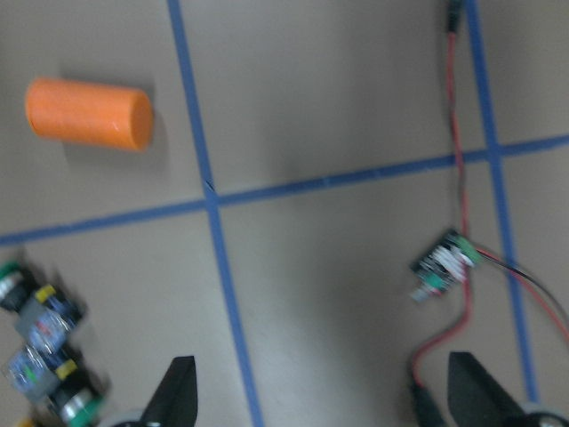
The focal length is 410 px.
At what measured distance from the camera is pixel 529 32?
0.330 meters

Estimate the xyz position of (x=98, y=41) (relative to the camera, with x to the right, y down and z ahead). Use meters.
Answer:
(-0.158, -0.145, 0.344)

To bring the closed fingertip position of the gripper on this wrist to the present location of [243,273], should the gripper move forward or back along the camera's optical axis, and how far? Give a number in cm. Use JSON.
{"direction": "forward", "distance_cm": 19.3}

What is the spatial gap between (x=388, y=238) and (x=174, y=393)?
0.846ft

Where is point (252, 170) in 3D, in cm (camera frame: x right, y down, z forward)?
(-2.9, -3.8, 34.7)

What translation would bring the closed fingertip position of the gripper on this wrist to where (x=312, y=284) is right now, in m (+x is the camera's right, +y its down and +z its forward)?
(0.009, 0.002, 0.192)

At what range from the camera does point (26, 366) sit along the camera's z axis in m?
0.336

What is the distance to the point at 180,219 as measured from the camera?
0.352 meters

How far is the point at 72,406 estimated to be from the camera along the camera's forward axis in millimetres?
336

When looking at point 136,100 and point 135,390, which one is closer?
point 136,100

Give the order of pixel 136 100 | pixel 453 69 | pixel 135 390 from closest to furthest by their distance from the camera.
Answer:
1. pixel 136 100
2. pixel 453 69
3. pixel 135 390

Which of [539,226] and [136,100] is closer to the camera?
[136,100]

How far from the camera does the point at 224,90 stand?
34.3 centimetres

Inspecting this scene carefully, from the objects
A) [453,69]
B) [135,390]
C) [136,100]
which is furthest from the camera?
[135,390]

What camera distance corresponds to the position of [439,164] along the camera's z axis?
0.340 metres

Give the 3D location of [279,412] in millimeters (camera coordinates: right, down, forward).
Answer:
(-6, 173, 362)

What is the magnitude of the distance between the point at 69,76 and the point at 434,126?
30.7 centimetres

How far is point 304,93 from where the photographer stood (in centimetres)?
34.0

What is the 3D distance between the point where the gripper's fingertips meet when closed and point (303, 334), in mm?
201

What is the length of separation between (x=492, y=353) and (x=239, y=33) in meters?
0.343

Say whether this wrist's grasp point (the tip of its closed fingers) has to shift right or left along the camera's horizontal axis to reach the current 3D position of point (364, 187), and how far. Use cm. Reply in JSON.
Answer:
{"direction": "right", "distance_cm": 5.3}

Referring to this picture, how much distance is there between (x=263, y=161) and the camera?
0.346 meters

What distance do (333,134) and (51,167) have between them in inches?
9.55

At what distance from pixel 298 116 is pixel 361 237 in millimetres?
114

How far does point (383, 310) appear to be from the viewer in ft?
1.154
